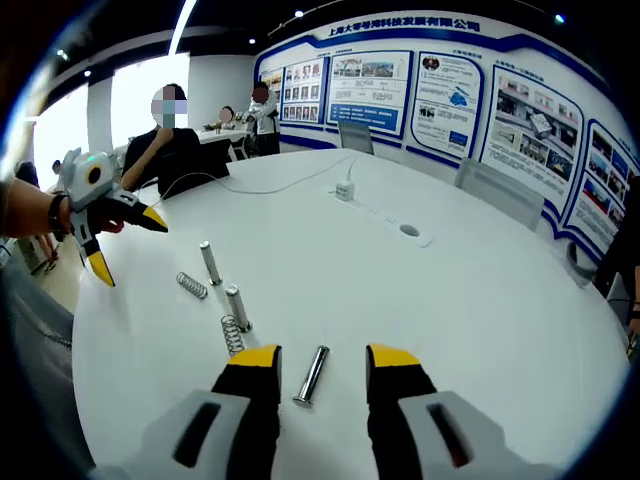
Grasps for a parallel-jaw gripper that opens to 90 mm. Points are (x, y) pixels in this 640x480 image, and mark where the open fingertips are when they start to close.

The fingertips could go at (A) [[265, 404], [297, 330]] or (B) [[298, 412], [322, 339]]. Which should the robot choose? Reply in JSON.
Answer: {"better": "B", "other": "misses"}

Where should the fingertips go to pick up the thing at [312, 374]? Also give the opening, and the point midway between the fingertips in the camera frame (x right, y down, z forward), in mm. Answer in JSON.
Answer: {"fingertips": [[301, 416], [325, 337]], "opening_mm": 81, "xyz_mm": [-9, 110, 158]}

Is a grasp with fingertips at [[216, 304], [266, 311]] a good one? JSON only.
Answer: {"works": true}

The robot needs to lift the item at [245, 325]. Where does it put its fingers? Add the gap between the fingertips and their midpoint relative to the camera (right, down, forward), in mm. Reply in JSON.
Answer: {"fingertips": [[215, 307], [265, 314]], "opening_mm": 50, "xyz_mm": [-78, 59, 176]}

